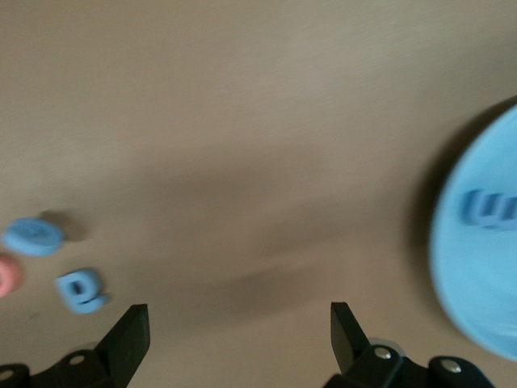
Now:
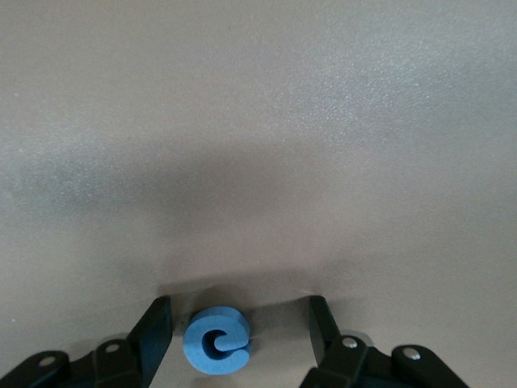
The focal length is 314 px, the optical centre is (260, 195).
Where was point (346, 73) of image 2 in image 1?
[116, 31]
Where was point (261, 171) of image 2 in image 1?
[75, 106]
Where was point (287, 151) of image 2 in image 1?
[89, 90]
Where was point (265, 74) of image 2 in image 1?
[62, 39]
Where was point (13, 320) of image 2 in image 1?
out of view
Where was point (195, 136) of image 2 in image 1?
[26, 87]
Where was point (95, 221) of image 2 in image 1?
out of view
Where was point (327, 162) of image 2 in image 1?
[117, 94]
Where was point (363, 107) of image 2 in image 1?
[133, 53]
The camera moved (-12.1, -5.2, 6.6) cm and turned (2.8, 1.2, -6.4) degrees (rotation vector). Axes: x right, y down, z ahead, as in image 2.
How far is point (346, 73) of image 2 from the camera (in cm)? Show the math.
In image 1: (116, 31)
Lens distortion: small
With the camera's turn undone = (116, 31) rotated by (-2.8, -1.2, 6.4) degrees = (130, 34)
Disparity in x = 130 - 346 = -216 px
Pixels from centre = 130 - 260 = -130 px
Depth = (focal length × move right - pixels from centre × move ahead) / disparity = (314 × (-12.1) - (-130) × 6.6) / (-216) = (-3799.4 - (-858)) / (-216) = -2941.4 / (-216) = 13.6 cm
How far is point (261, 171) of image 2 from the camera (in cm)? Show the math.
In image 1: (75, 106)
Lens distortion: small
With the camera's turn undone = (75, 106) rotated by (-2.8, -1.2, 6.4) degrees = (79, 101)
Disparity in x = 79 - 261 = -182 px
Pixels from centre = 79 - 260 = -181 px
Depth = (focal length × move right - pixels from centre × move ahead) / disparity = (314 × (-12.1) - (-181) × 6.6) / (-182) = (-3799.4 - (-1194.6)) / (-182) = -2604.8 / (-182) = 14.3 cm
